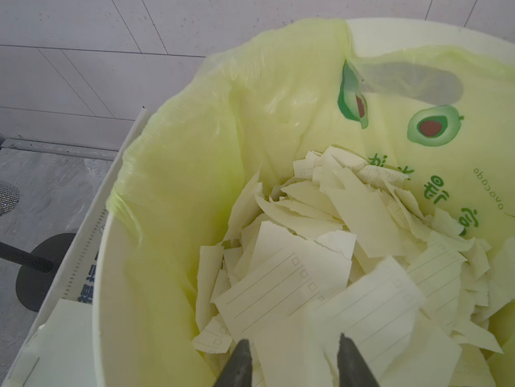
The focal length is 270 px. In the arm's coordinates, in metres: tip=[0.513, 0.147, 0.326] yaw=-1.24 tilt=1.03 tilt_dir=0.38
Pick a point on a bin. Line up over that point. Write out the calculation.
Bin: pixel (99, 316)
Where the gripper would land: (305, 363)
Offset right in the image ≈ -0.079 m
Offset up in the image ≈ 0.011 m
Image right, in the arm's axes = (cos(yaw), sin(yaw)) = (cos(-1.24), sin(-1.24)) = (0.325, -0.946)
Image up, in the arm's axes = (-sin(yaw), cos(yaw)) = (0.946, 0.325)
Move = offset right × image right + offset up × image up = -0.079 × (0.325, -0.946) + 0.011 × (0.946, 0.325) = (-0.015, 0.078) m
New position = tip + move = (0.513, 0.147) + (-0.015, 0.078) = (0.498, 0.225) m
Length of the move = √((-0.015)² + 0.078²) = 0.079 m
Lined up before the move (within 0.02 m)? 0.079 ≥ 0.02, so no
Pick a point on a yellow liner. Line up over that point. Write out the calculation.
Yellow liner: pixel (177, 189)
Where the gripper would land: (305, 363)
Offset right in the image ≈ -0.072 m
Offset up in the image ≈ 0.080 m
Image right, in the arm's axes = (cos(yaw), sin(yaw)) = (cos(-1.24), sin(-1.24)) = (0.325, -0.946)
Image up, in the arm's axes = (-sin(yaw), cos(yaw)) = (0.946, 0.325)
Move = offset right × image right + offset up × image up = -0.072 × (0.325, -0.946) + 0.080 × (0.946, 0.325) = (0.052, 0.094) m
New position = tip + move = (0.513, 0.147) + (0.052, 0.094) = (0.565, 0.241) m
Length of the move = √(0.052² + 0.094²) = 0.107 m
Lined up before the move (within 0.02 m)? 0.107 ≥ 0.02, so no
